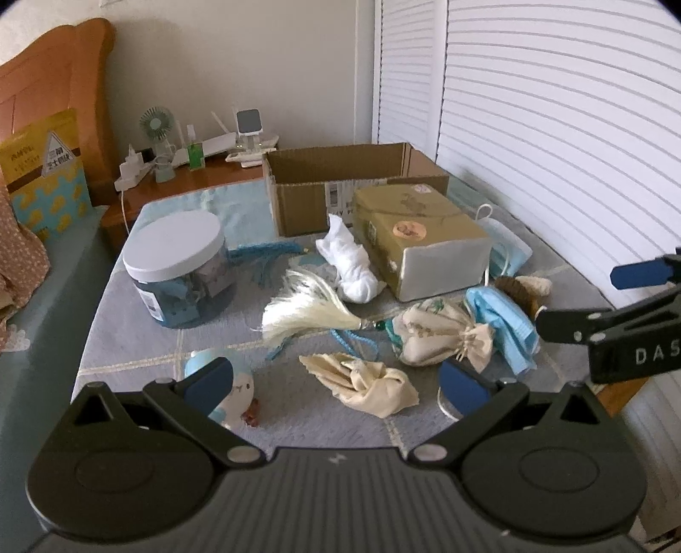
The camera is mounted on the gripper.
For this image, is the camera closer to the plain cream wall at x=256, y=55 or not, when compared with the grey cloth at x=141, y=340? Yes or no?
No.
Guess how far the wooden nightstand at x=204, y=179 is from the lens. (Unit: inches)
28.0 inches.
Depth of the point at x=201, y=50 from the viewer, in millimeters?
713 millimeters.
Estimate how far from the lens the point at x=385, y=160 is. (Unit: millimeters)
476 millimeters.
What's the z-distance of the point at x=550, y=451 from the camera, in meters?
0.052 meters.
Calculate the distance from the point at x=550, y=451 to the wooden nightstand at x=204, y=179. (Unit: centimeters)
81.9 centimeters.
